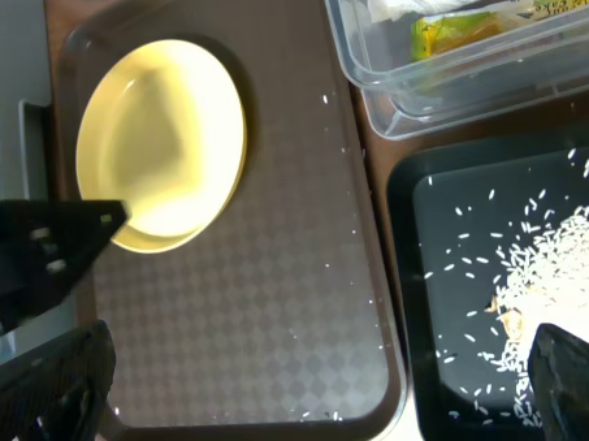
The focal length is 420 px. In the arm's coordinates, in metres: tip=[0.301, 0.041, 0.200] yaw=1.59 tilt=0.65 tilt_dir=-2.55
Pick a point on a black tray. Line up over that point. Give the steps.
Black tray: at (445, 178)
Going straight down, the gripper lands at: (435, 286)
Offset right in the image ≈ 0.008 m
Offset up in the image ≈ 0.073 m
Image right, in the arm's axes = (cos(yaw), sin(yaw)) = (cos(1.59), sin(1.59)) = (-0.019, 1.000)
Image up, in the arm's axes = (-sin(yaw), cos(yaw)) = (-1.000, -0.019)
Move = offset right · image right + offset up · image up = 0.008 · (-0.019, 1.000) + 0.073 · (-1.000, -0.019) = (-0.073, 0.007) m
Goal = tip + move = (0.301, 0.041) + (-0.073, 0.007) = (0.228, 0.048) m
Distance to move = √((-0.073)² + 0.007²) = 0.073 m
Lined up before moving (within 0.02 m)? 0.073 ≥ 0.02, so no
